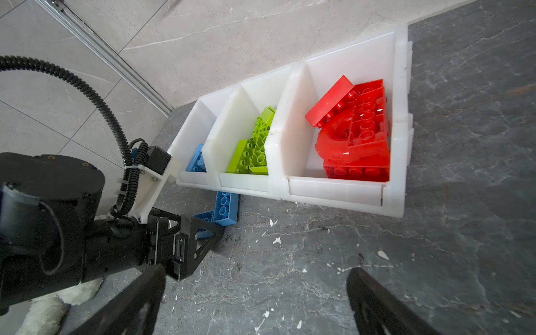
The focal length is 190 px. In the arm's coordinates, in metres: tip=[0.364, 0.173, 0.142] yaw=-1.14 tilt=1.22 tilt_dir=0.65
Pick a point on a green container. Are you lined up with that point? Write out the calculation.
Green container: pixel (243, 181)
Going straight down, the gripper lands at: (324, 302)
Error right in the image ≈ -0.068 m
Error up in the image ≈ 0.132 m
Image right, in the arm's axes = (cos(yaw), sin(yaw)) = (cos(-1.14), sin(-1.14)) = (0.418, -0.909)
Image up, in the arm's axes = (-sin(yaw), cos(yaw)) = (0.909, 0.418)
Move = error right × image right + error up × image up = -0.068 × (0.418, -0.909) + 0.132 × (0.909, 0.418) = (0.092, 0.117) m
Goal = tip + move = (0.364, 0.173) + (0.092, 0.117) = (0.456, 0.290) m
Length of the move = √(0.092² + 0.117²) = 0.149 m
Lined up (within 0.02 m)? 0.149 ≥ 0.02, so no
